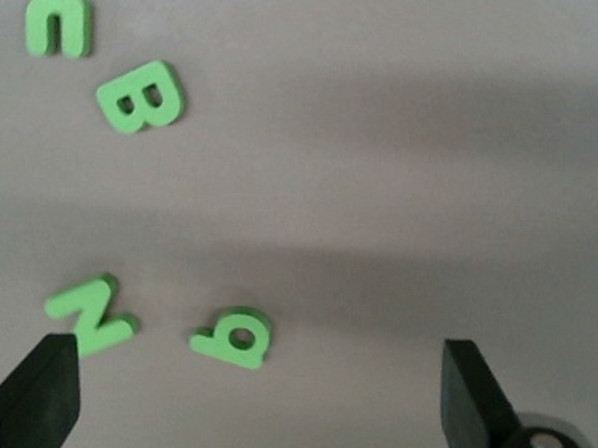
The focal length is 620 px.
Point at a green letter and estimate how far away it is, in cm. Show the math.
Location: (144, 96)
Endpoints: (105, 117), (178, 85)
Size in pixels = sqrt((178 - 105)**2 + (117 - 85)**2) = 80 px
Actual size ~ 3.3 cm
Depth = focal length * actual size / size in pixels = 620 * 3.3 / 80 = 25.6 cm
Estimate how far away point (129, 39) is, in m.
0.252
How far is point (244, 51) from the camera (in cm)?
25.1
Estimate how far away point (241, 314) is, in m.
0.265
